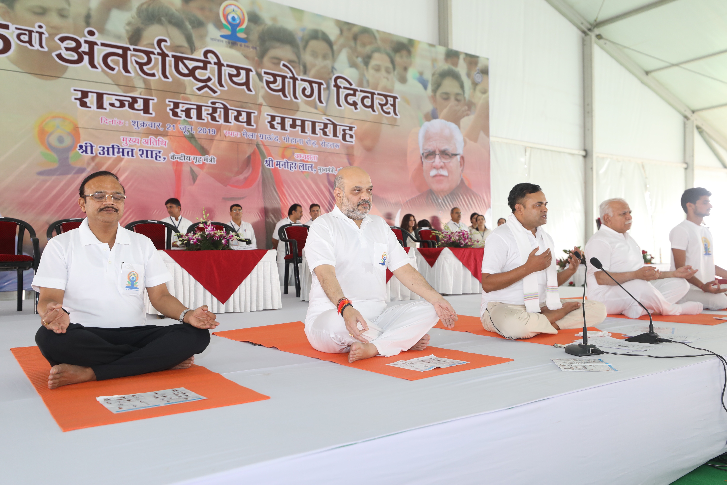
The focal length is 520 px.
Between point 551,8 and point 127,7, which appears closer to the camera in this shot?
point 127,7

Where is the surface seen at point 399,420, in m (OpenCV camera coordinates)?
(0.10, 0.51, 1.50)

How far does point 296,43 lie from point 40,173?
13.0 ft

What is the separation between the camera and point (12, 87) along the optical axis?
19.5 ft

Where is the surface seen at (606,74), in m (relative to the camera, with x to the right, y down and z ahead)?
(5.77, -3.98, 12.45)

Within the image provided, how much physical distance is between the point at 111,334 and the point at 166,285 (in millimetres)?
314

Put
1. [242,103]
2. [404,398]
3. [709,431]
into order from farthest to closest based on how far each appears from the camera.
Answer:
[242,103] > [709,431] > [404,398]

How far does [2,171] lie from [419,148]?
6.04 meters

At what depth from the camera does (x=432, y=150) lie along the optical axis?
9.24 m

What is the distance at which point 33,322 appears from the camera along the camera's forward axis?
4.07 metres

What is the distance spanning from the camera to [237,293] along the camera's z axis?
4.72 metres

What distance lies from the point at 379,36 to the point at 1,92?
216 inches

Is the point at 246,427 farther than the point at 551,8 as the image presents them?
No

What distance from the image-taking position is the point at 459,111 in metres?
9.64

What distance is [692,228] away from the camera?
13.3ft

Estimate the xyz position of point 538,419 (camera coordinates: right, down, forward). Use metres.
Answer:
(0.55, 0.55, 1.64)

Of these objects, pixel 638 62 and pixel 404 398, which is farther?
pixel 638 62

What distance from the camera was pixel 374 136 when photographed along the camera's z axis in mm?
8664

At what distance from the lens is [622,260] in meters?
3.72

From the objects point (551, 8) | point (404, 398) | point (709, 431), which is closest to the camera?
point (404, 398)

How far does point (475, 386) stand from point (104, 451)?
3.92 feet

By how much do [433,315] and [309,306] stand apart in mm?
696

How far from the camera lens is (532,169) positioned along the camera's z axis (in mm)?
11055
